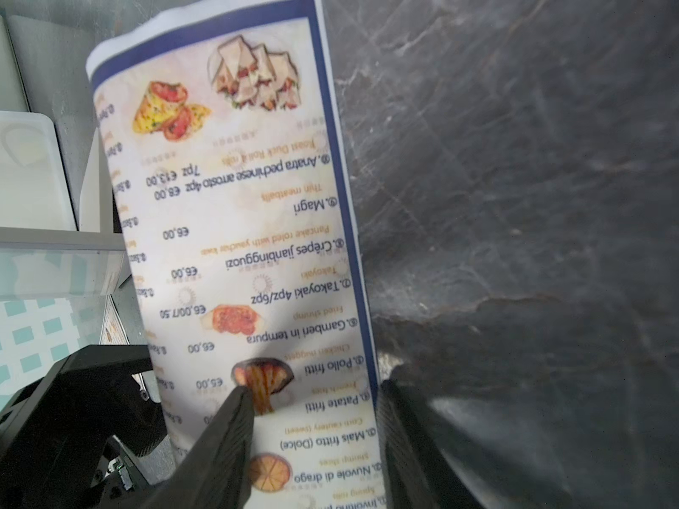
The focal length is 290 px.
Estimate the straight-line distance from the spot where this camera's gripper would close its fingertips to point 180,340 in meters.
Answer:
0.052

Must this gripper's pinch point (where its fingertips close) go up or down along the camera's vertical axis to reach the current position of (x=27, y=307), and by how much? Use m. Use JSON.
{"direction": "down", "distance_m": 0.066}

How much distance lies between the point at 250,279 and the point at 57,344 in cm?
85.8

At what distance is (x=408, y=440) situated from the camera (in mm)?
73

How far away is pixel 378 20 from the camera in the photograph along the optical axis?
0.245ft

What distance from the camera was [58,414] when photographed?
127 mm

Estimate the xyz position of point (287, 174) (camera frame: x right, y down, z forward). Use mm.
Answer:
(-17, -23, 86)

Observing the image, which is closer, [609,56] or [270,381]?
[609,56]

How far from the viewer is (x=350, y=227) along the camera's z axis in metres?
0.091

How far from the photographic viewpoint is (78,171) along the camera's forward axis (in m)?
0.304

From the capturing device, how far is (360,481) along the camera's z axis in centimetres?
10.2

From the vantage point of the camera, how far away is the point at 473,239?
0.074 meters

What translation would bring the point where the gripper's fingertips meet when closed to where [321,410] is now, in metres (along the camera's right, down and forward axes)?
(0.002, 0.001, 0.001)

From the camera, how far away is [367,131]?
0.083m

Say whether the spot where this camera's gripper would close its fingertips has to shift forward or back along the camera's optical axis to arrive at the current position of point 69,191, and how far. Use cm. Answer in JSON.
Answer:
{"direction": "forward", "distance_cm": 26.2}

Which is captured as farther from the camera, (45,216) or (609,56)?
(45,216)

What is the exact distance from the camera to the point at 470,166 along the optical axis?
7.1cm

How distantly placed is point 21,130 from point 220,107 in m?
0.437

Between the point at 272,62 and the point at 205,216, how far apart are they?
48 millimetres

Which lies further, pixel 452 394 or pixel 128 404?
pixel 128 404

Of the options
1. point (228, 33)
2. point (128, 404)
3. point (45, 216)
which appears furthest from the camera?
point (45, 216)

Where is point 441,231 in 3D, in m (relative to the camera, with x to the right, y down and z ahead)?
(0.027, -0.006, 0.078)

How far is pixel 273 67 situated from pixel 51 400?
0.172m

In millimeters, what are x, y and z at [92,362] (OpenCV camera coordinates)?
(-136, 55, 145)

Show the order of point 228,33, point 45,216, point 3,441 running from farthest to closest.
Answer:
point 45,216 > point 3,441 > point 228,33

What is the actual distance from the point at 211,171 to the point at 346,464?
4.03 inches
